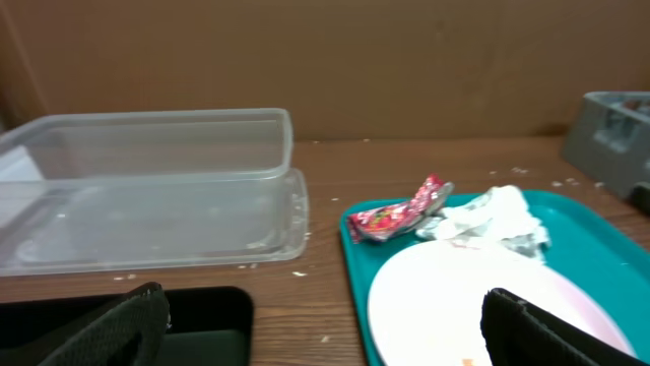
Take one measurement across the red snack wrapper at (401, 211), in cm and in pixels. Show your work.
Physical size ≈ 13.5 cm
Opposite edges: (351, 236), (452, 186)
Size in the image = √((452 - 351)² + (236 - 186)²) = 113 px
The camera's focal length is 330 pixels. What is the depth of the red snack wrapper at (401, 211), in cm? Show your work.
Distance = focal length × physical size / size in the image = 330 × 13.5 / 113 = 39.4 cm
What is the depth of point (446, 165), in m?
0.537
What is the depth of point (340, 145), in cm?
59.7
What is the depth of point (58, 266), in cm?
32.7
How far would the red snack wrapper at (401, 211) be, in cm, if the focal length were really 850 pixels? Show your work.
Distance = focal length × physical size / size in the image = 850 × 13.5 / 113 = 101.5 cm
